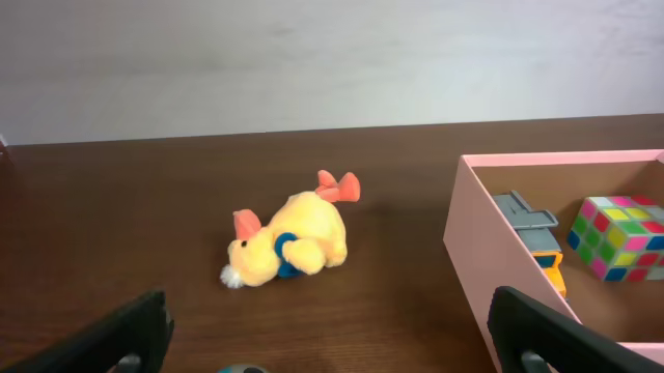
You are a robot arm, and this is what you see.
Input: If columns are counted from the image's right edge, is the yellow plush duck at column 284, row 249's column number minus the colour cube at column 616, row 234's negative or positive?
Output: positive
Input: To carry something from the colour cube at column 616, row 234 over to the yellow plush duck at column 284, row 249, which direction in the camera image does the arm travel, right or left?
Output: left
